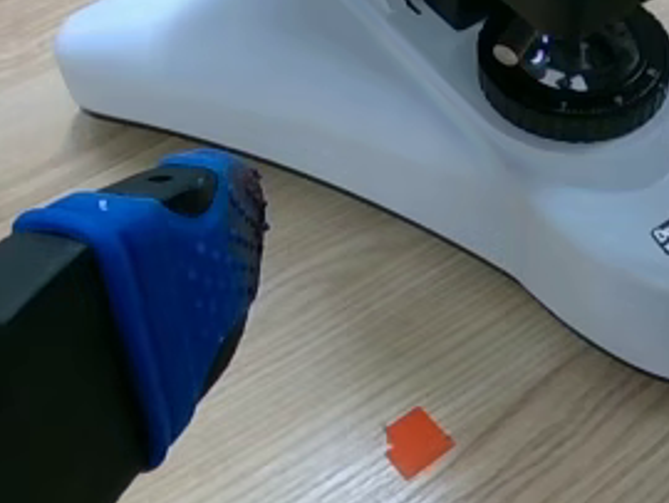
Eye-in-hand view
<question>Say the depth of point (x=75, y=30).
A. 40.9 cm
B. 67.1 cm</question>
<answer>A. 40.9 cm</answer>
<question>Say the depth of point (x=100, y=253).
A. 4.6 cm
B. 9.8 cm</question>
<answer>B. 9.8 cm</answer>
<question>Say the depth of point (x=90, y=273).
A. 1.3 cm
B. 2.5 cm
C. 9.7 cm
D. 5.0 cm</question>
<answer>C. 9.7 cm</answer>
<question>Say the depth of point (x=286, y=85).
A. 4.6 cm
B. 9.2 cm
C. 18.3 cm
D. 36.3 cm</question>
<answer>D. 36.3 cm</answer>
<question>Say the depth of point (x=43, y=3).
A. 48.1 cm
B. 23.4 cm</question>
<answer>A. 48.1 cm</answer>
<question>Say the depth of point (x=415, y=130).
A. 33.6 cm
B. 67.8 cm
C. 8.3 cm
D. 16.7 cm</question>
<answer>A. 33.6 cm</answer>
